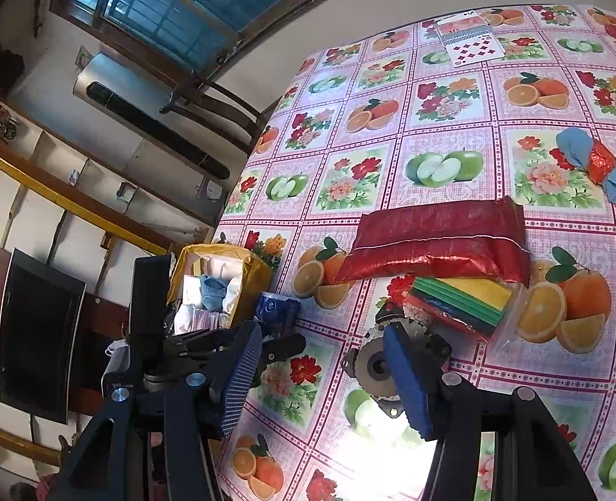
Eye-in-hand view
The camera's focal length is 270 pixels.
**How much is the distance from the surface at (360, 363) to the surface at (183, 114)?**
51.2 inches.

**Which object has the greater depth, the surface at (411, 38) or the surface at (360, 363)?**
The surface at (411, 38).

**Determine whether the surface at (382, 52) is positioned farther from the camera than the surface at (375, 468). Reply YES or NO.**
YES.

